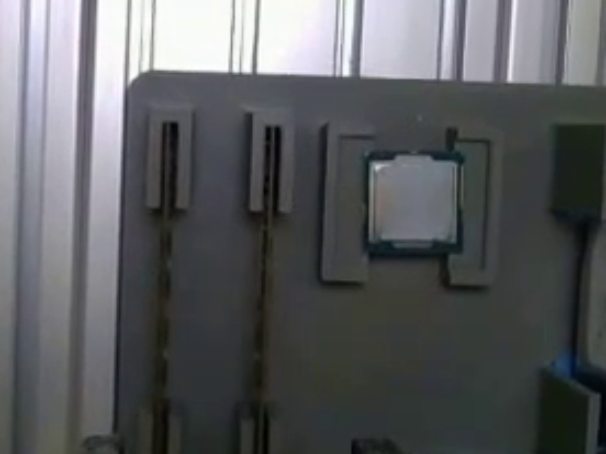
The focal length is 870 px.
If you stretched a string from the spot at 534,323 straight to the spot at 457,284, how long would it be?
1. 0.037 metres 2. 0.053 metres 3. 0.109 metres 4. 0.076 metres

1. 0.037 metres

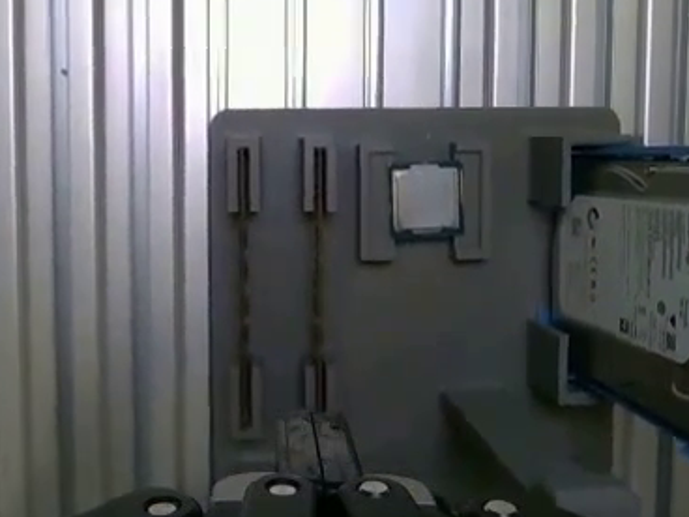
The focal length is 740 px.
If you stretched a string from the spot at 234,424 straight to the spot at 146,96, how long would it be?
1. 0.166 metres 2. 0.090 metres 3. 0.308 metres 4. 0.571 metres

1. 0.166 metres

